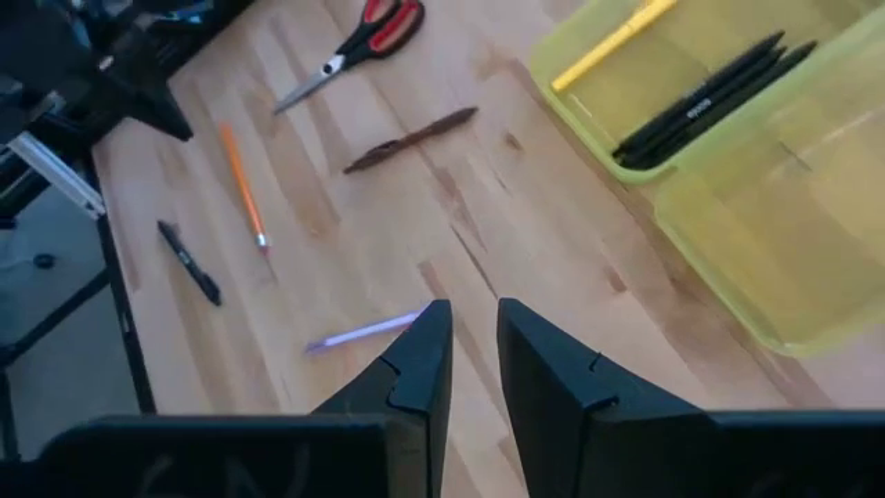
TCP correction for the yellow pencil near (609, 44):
Right 12.5 centimetres / up 8.1 centimetres.
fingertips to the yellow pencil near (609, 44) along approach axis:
29.8 centimetres.
